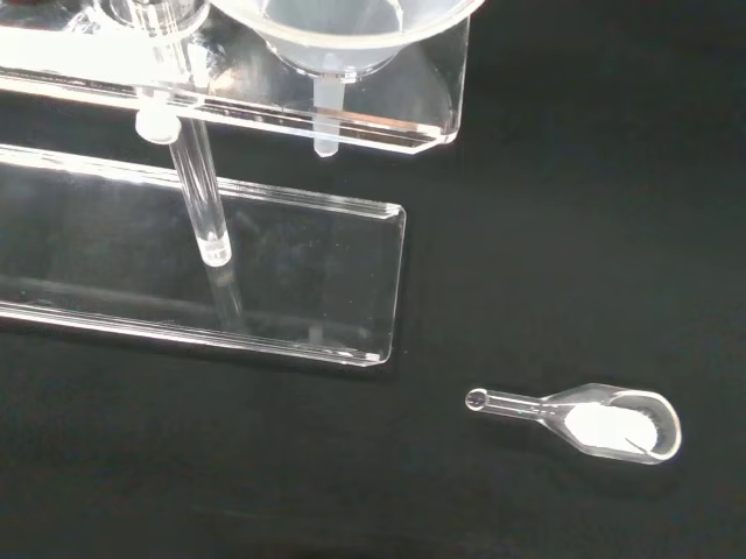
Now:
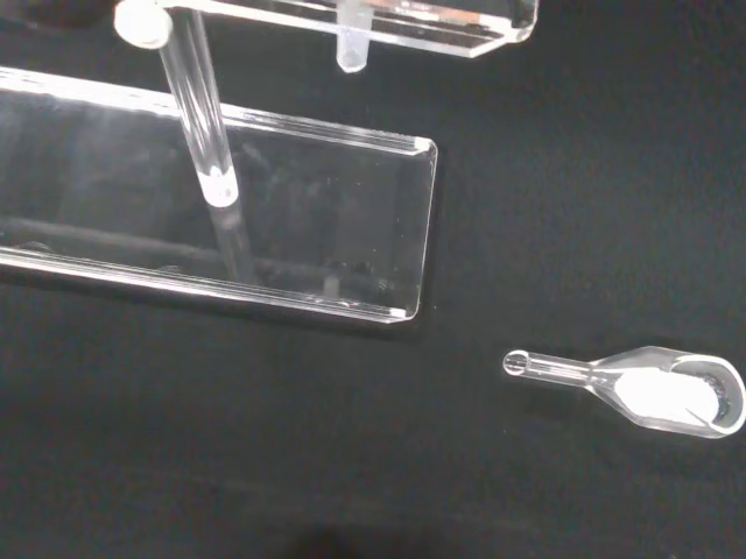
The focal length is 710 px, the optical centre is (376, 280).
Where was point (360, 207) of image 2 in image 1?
[339, 265]
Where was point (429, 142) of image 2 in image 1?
[398, 207]
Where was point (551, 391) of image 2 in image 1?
[509, 424]
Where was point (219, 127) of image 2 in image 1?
[216, 199]
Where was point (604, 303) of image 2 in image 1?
[554, 345]
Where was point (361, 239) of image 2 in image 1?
[340, 292]
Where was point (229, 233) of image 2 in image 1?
[223, 289]
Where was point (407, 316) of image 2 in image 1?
[380, 359]
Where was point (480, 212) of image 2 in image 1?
[444, 267]
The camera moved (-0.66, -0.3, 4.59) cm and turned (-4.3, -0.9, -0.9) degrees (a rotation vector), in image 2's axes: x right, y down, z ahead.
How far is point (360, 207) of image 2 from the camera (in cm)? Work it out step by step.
In image 1: (339, 265)
Lens distortion: small
With the camera's turn undone = (339, 265) rotated by (4.3, 0.9, 0.9) degrees = (351, 211)
Shift in x = 351 - 360 = -9 px, too small to triangulate
Depth ≈ 34.4 cm
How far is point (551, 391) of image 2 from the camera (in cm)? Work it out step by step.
In image 1: (509, 424)
Lens distortion: small
With the camera's turn undone = (509, 424) rotated by (4.3, 0.9, 0.9) degrees = (517, 372)
Shift in x = 517 - 551 = -34 px
Pixels from centre = 517 - 376 = 141 px
Depth = (focal length × move right - pixels from centre × move ahead) / shift = (710 × (-0.66) - 141 × 4.59) / (-34) = (-468.6 - 647.19) / (-34) = -1115.79 / (-34) = 32.8 cm
